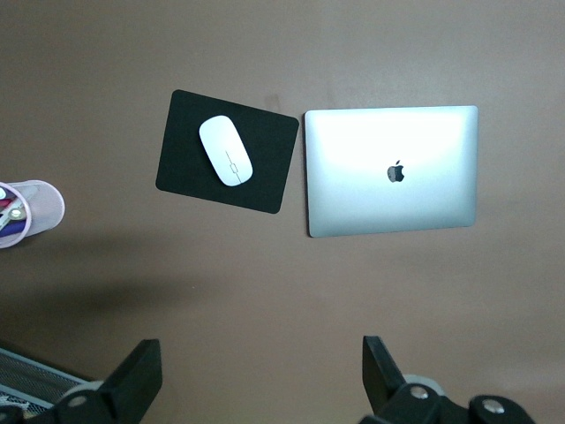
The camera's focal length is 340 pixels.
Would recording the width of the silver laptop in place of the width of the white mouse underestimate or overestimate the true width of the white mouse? overestimate
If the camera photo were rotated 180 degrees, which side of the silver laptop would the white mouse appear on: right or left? right
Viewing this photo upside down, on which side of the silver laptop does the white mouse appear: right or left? right
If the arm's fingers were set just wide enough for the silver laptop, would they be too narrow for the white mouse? no
